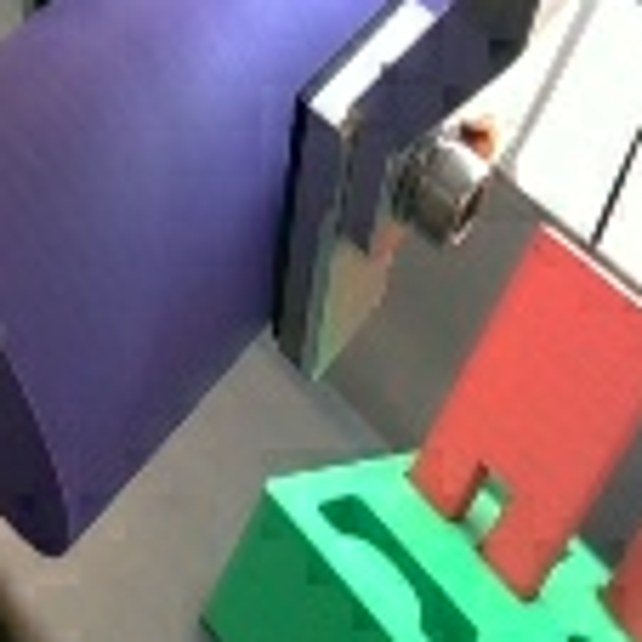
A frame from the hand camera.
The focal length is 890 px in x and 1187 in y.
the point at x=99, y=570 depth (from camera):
31.3 cm.
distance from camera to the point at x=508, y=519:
38.8 cm.
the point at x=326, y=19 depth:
12.2 cm.
